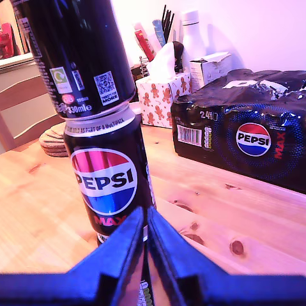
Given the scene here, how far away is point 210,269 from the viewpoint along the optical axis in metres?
0.080

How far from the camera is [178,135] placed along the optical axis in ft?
1.967

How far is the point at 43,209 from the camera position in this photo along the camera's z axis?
1.734 feet

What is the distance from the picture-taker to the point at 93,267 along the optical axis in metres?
0.080

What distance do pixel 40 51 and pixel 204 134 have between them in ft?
1.314

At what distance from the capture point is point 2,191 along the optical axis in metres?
0.619

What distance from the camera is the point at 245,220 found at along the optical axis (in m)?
0.417

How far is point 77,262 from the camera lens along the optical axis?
398mm

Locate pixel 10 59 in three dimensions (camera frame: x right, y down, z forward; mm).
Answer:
(-983, -644, 1969)

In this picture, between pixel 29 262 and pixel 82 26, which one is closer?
pixel 82 26

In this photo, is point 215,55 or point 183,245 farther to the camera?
point 215,55

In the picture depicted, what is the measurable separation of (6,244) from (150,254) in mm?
432

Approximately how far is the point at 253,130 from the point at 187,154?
163 mm

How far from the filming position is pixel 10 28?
2.031 m

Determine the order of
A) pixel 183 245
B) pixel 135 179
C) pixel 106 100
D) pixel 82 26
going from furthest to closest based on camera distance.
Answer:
pixel 135 179
pixel 106 100
pixel 82 26
pixel 183 245

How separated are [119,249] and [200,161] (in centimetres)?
50.3

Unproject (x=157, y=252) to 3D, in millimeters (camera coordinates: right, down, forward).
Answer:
(2, 33, 96)
